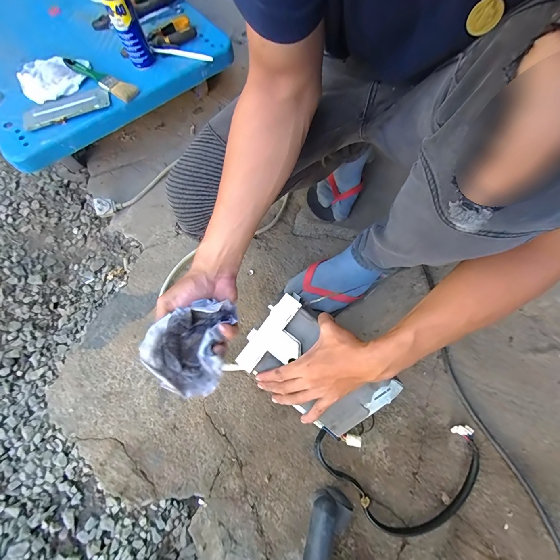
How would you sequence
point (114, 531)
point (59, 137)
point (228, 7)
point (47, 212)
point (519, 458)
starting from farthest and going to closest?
point (228, 7)
point (47, 212)
point (59, 137)
point (519, 458)
point (114, 531)

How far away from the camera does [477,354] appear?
59.4cm

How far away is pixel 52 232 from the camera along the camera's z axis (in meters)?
0.703

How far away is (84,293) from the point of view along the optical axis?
25.26 inches

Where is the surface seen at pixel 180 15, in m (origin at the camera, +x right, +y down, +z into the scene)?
(-0.245, -0.655, 0.686)

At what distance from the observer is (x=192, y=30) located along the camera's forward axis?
66.4 cm

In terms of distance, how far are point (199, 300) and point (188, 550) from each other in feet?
1.394

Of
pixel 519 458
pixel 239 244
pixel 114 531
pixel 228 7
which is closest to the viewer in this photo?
pixel 239 244

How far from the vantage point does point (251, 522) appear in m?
0.471

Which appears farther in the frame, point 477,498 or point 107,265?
point 107,265

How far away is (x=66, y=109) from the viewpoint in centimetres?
59.0

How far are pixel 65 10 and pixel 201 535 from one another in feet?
4.015

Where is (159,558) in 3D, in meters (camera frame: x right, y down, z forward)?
(-0.197, 0.458, 0.455)

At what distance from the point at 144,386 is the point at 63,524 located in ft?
0.808

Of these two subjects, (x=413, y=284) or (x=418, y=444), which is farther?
(x=413, y=284)

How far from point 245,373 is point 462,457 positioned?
0.437 m

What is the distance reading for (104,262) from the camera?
2.199ft

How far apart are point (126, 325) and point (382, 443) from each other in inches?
22.10

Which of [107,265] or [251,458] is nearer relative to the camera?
[251,458]

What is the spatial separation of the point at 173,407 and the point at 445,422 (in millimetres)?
526

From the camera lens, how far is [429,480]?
1.643 ft

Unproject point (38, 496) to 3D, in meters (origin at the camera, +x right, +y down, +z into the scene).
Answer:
(-0.424, 0.380, 0.487)

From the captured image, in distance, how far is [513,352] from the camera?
23.64 inches
